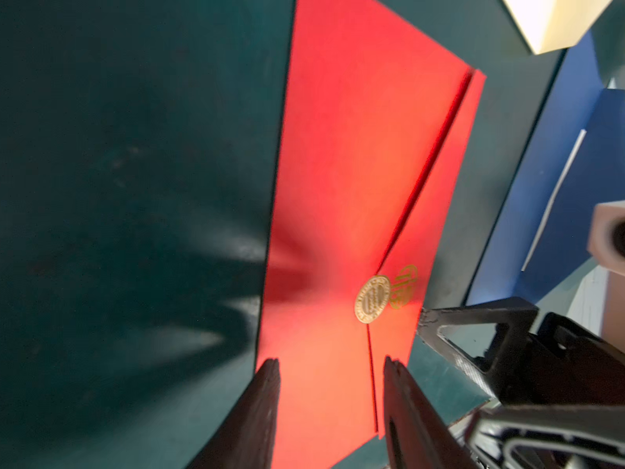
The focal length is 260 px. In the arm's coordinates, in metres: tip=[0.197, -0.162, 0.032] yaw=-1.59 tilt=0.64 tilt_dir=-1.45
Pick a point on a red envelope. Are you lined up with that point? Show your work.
Red envelope: pixel (383, 95)
Where the gripper would land if lowered straight down: (301, 333)
Gap right in the image: about 0.043 m
Gap up in the image: about 0.089 m
Image right, in the arm's axes = (cos(yaw), sin(yaw)) = (cos(-1.59), sin(-1.59)) = (-0.019, -1.000)
Image up, in the arm's axes = (-sin(yaw), cos(yaw)) = (1.000, -0.019)
Move = gap right * image right + gap up * image up = 0.043 * (-0.019, -1.000) + 0.089 * (1.000, -0.019) = (0.088, -0.045) m
New position = tip + move = (0.197, -0.162) + (0.088, -0.045) = (0.285, -0.207) m
Distance to move = sqrt(0.088^2 + (-0.045)^2) = 0.099 m
Lined up (within 0.02 m)? 0.099 >= 0.02, so no
